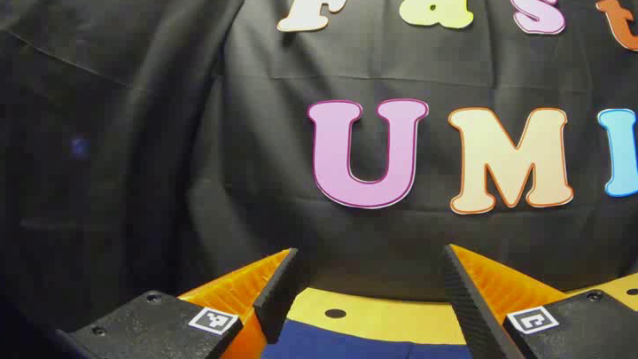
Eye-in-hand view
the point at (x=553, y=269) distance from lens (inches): 21.9
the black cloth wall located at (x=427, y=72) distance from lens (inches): 26.4
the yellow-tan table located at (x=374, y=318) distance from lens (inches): 24.8
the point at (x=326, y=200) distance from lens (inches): 29.1
